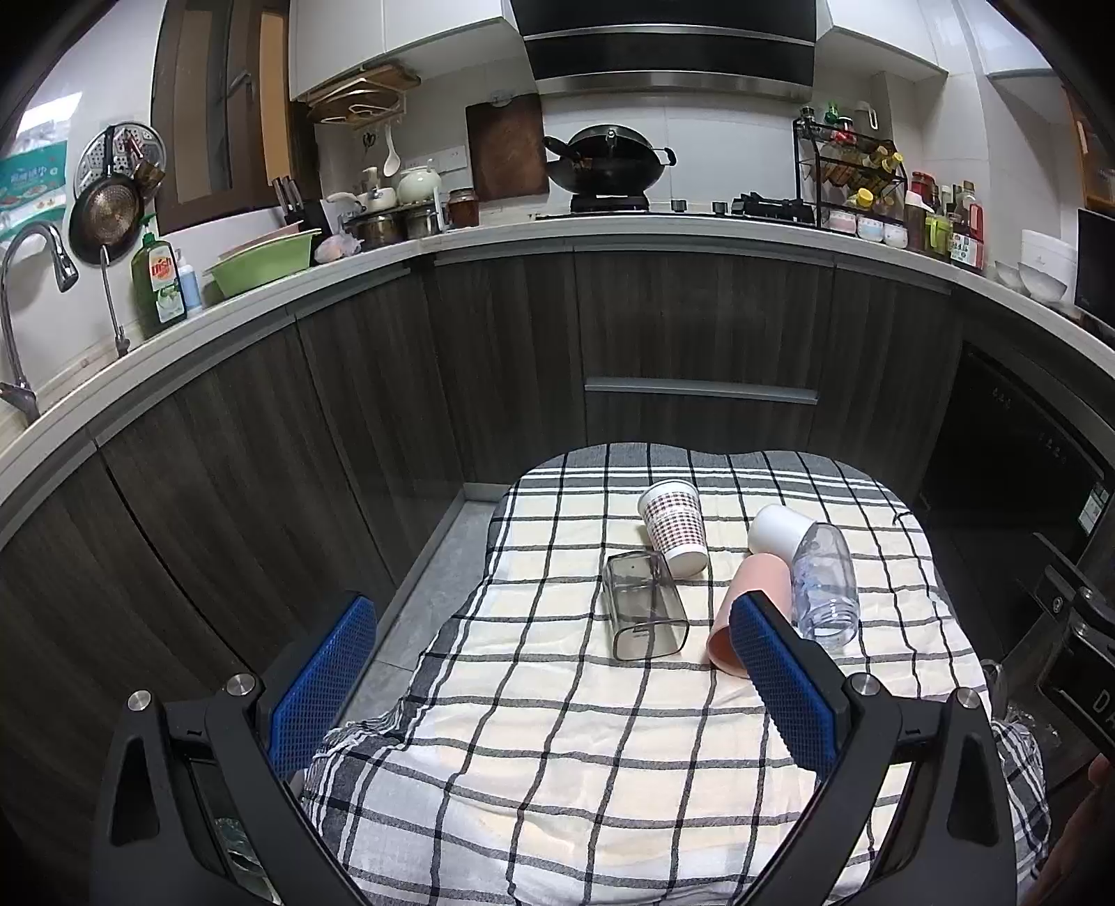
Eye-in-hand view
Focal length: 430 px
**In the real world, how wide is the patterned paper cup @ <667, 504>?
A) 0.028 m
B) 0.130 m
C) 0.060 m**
C

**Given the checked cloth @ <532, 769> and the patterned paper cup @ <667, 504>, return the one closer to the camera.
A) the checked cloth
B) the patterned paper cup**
A

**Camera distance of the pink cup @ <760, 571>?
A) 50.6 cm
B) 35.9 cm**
B

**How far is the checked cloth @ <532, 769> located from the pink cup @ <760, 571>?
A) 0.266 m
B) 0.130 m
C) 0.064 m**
A

